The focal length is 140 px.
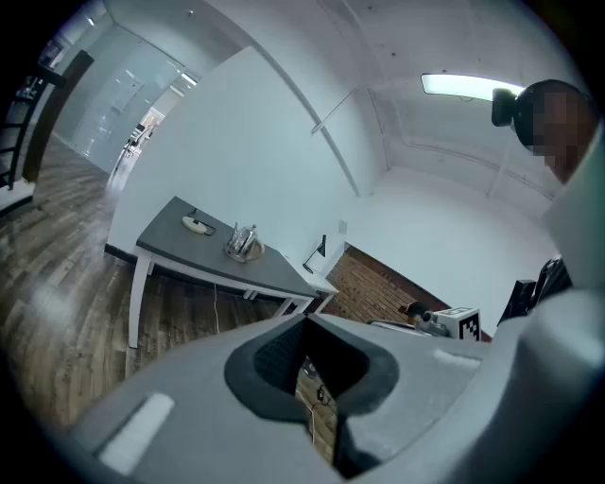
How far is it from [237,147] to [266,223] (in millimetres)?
756

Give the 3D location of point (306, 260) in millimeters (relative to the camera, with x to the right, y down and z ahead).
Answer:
(26, 254, 2068)

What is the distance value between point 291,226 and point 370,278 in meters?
1.291

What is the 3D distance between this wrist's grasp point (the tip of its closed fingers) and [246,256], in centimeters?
75.1

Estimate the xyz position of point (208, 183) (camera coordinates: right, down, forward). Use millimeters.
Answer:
(-775, -477, 970)

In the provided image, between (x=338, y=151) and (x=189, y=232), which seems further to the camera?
(x=338, y=151)

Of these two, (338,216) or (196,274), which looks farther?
(338,216)

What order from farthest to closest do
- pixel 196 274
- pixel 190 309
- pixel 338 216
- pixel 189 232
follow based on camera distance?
pixel 338 216 > pixel 190 309 > pixel 189 232 > pixel 196 274

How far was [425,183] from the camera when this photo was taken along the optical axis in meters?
1.724

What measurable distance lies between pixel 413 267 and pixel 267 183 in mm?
1892

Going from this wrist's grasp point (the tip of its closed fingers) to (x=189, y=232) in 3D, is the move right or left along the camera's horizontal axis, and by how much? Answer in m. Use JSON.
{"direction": "left", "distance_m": 0.603}

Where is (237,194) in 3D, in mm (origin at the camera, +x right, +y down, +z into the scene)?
(-592, -432, 1153)

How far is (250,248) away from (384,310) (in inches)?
69.30

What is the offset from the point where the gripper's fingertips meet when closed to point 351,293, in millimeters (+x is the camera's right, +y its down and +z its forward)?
(653, 670, 1820)

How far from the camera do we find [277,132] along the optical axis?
108.9 cm

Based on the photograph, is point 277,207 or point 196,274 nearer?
point 196,274

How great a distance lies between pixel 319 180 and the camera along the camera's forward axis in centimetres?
159.5

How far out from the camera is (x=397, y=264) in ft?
5.268

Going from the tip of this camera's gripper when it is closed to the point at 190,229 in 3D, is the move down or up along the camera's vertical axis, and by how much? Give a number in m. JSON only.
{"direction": "up", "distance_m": 0.128}

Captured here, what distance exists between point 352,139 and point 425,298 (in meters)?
2.153

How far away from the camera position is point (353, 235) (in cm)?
210.5

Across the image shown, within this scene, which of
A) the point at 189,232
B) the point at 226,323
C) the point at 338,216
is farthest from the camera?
the point at 338,216

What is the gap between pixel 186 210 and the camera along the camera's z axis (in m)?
0.805

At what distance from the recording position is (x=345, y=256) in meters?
2.240

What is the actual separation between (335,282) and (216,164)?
2.079 m

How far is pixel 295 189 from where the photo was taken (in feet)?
4.814

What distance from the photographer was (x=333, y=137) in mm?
1364
